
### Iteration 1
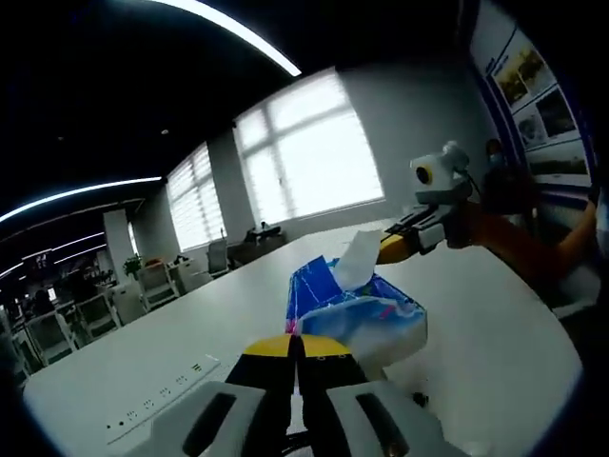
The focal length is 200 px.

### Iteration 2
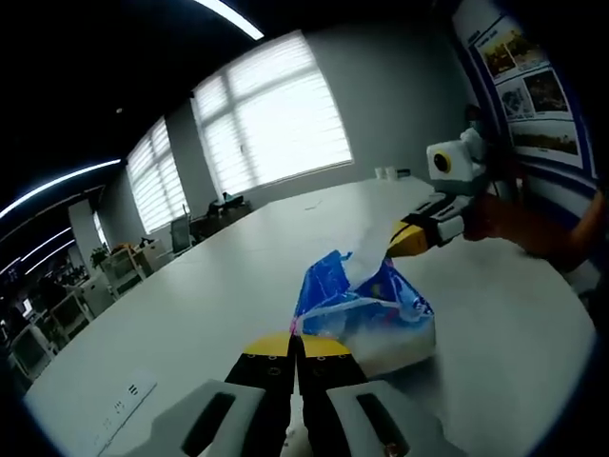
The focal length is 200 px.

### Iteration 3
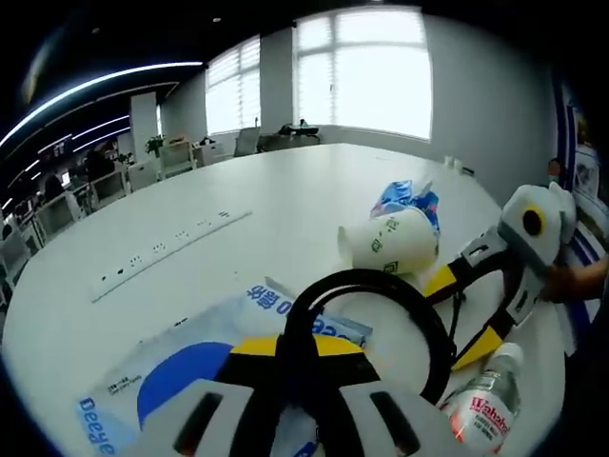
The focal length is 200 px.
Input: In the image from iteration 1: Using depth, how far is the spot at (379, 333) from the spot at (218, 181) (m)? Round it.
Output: Straight line: 3.2 m.
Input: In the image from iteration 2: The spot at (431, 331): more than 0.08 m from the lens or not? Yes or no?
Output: Yes
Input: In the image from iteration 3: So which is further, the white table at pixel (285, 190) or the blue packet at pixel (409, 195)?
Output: It's the white table.
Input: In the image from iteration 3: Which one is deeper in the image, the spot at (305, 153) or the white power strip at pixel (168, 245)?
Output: The spot at (305, 153) is deeper.
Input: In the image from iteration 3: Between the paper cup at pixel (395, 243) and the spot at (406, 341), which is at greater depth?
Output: the paper cup at pixel (395, 243)
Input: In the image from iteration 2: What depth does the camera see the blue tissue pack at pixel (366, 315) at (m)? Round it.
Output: I'd say 0.1 m.
